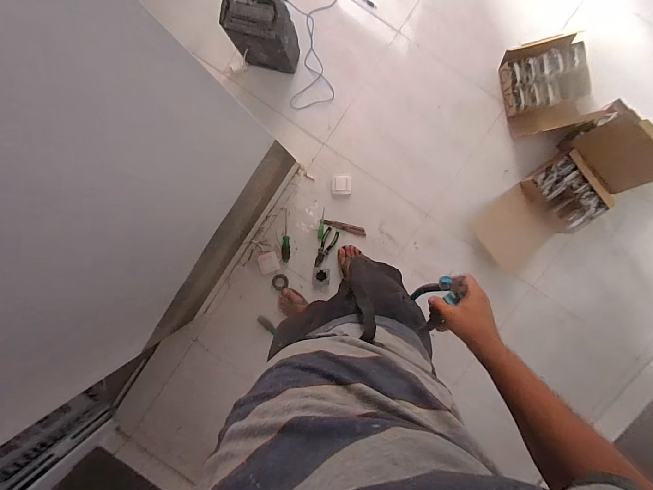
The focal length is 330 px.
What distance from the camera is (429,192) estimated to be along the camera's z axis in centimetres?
127.7

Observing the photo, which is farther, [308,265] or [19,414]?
[308,265]

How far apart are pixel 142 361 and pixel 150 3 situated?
143.9 cm

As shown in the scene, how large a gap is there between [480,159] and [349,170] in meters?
0.50

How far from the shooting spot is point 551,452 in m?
0.36

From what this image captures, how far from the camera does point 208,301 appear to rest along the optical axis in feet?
4.46

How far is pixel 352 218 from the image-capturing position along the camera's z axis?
1.29 m

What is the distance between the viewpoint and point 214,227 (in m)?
0.90

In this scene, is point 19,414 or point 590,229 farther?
point 590,229

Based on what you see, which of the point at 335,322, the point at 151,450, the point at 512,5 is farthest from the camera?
the point at 151,450

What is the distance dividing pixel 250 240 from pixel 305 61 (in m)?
0.72

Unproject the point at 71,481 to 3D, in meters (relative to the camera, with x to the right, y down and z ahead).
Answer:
(-0.865, 0.802, 1.104)

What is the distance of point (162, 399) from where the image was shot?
1.41m

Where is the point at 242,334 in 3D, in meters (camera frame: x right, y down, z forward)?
(-0.362, 0.386, 1.398)

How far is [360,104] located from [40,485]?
1.72m

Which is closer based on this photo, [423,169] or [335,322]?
[335,322]

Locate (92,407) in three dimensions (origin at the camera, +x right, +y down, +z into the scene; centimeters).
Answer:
(-94.6, 65.6, 131.4)

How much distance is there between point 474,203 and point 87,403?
1.73 metres

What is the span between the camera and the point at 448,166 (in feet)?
4.16

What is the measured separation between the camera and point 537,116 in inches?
45.31

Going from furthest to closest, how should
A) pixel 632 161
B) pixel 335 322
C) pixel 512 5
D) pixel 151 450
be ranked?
1. pixel 151 450
2. pixel 512 5
3. pixel 632 161
4. pixel 335 322

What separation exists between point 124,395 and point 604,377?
1957 mm

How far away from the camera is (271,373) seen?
37.6cm
